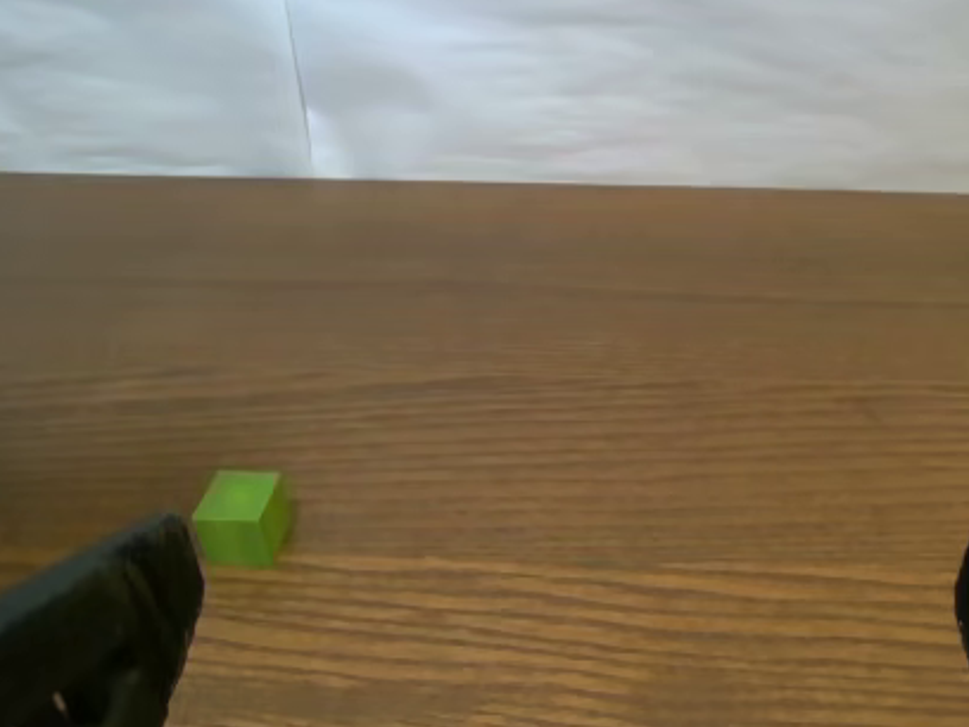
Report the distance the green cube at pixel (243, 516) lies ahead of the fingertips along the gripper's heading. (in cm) Roughly 15.5 centimetres
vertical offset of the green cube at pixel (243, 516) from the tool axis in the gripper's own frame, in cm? Down by 13.7 centimetres
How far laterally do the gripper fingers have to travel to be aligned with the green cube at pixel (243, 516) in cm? Left by 13.2 centimetres
